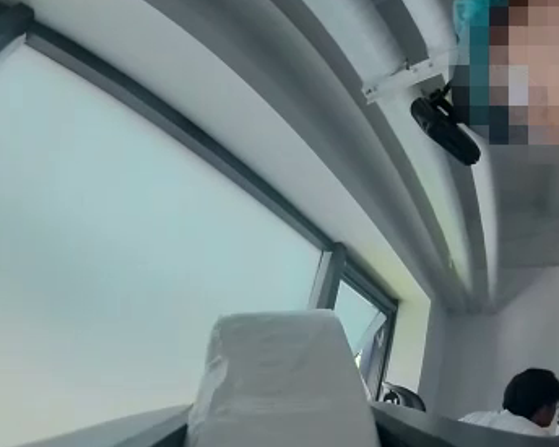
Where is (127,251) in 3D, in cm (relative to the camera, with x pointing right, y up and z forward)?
(-47.2, -6.7, 69.7)

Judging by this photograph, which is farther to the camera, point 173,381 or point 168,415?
point 173,381

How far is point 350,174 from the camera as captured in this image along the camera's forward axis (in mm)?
991

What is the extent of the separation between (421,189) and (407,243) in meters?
0.401

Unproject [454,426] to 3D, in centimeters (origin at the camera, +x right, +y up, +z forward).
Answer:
(5.7, -6.1, 5.0)

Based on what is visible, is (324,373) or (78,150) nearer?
(324,373)

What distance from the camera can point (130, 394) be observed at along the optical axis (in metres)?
0.572

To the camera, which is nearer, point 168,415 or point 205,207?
point 168,415

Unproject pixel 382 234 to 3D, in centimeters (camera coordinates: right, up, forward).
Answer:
(49.0, -4.1, 112.9)

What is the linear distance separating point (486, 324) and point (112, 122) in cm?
320.0

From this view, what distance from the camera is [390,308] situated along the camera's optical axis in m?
1.684

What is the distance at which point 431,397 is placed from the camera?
5.431 ft

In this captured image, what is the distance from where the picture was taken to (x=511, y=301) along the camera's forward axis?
186.6cm

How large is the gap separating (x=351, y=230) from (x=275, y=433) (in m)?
1.170

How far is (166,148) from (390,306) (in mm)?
1740

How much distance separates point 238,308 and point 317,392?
91.4cm

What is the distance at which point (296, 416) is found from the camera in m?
0.063

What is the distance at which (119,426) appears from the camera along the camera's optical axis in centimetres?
5.5

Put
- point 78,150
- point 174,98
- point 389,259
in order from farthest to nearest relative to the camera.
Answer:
point 389,259, point 174,98, point 78,150

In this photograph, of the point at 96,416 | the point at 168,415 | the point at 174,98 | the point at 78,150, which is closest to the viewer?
the point at 168,415

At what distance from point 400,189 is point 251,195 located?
72.2 centimetres

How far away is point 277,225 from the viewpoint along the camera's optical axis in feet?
3.815

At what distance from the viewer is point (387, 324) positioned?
5.549ft
